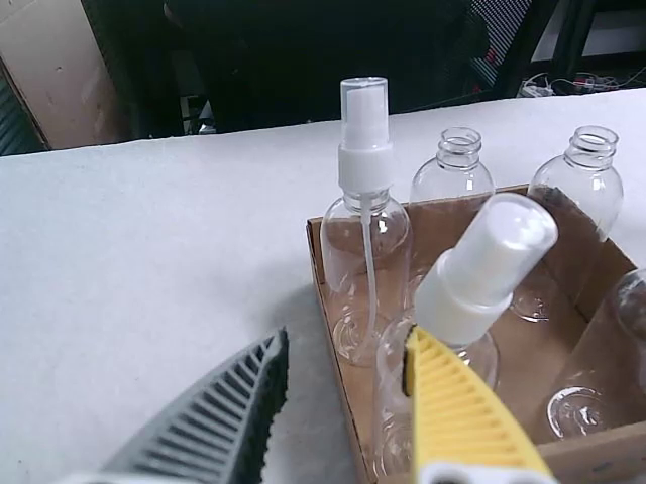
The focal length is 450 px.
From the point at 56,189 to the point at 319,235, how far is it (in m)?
0.287

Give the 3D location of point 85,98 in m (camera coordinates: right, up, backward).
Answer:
(-0.640, 0.387, -1.220)

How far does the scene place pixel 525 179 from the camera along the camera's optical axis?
391 millimetres

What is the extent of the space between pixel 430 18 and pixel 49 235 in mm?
482

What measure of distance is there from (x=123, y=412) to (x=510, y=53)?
2.120 feet

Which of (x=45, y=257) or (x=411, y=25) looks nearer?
(x=45, y=257)

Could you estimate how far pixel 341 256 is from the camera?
0.706 feet

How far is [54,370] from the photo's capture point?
0.895 ft

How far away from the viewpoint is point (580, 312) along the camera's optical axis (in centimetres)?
27.5

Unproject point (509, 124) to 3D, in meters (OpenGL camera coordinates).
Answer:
(0.188, 0.121, -0.465)

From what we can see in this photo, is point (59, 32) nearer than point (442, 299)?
No

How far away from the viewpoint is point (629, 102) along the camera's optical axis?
0.485 m

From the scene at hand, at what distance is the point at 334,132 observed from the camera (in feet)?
1.554

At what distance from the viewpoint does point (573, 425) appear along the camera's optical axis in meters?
0.215

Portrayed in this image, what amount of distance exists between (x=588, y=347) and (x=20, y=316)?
336mm

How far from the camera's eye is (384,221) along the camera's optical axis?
205 millimetres

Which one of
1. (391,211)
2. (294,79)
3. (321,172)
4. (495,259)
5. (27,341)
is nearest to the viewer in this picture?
(495,259)

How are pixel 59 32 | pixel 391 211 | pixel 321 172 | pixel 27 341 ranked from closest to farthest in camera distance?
pixel 391 211 → pixel 27 341 → pixel 321 172 → pixel 59 32

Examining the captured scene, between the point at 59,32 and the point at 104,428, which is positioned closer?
the point at 104,428

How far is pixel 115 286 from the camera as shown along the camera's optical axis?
0.322 m

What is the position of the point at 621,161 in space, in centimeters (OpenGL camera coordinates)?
(26.1, 7.1, -40.1)

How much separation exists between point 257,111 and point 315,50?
128 mm

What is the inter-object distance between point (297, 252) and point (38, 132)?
3.128ft
